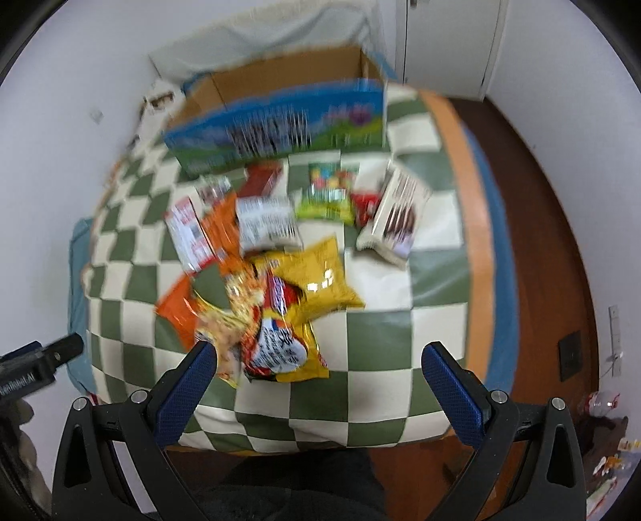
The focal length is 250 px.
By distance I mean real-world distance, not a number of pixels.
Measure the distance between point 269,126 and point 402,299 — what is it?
0.293 metres

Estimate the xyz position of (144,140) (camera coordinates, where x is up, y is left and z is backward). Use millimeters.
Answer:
(708, 953, -955)

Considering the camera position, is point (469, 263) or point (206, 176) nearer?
point (469, 263)

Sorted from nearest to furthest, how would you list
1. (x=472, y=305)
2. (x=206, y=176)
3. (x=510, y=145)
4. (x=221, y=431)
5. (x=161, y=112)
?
(x=472, y=305) → (x=221, y=431) → (x=206, y=176) → (x=161, y=112) → (x=510, y=145)

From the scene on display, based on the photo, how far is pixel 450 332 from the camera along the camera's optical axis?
27.0cm

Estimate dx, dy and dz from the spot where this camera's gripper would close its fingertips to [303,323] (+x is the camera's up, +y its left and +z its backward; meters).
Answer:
(-0.027, 0.020, -0.163)

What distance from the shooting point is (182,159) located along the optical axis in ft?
1.107

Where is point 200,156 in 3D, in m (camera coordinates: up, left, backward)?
(0.187, 0.193, -0.338)

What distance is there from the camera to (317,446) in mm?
323

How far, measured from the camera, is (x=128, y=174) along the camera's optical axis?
44.1 cm

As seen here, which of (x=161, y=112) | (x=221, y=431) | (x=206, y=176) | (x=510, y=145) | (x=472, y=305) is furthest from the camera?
(x=510, y=145)

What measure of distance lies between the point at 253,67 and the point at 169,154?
0.863ft

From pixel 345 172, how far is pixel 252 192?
136 millimetres

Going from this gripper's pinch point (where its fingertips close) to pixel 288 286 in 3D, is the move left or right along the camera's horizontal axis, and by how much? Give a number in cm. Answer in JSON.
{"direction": "left", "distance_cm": 3.8}

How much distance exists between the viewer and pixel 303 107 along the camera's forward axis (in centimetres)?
27.6

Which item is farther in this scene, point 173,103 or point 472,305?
point 173,103

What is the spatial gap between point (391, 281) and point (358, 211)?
0.312 feet

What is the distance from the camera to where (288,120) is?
295 millimetres

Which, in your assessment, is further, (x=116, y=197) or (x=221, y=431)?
(x=116, y=197)

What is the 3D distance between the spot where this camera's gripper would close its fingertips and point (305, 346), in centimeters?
16.5

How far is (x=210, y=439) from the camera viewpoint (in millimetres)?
324

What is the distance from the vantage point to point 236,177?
1.178ft

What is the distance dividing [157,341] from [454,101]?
7.950 feet

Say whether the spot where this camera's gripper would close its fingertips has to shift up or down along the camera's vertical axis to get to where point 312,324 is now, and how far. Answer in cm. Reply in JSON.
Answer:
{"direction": "down", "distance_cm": 2.9}

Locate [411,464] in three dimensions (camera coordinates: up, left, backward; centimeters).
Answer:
(-86.3, -41.3, -79.4)

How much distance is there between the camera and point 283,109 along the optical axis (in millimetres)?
277

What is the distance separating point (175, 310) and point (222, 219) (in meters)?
0.154
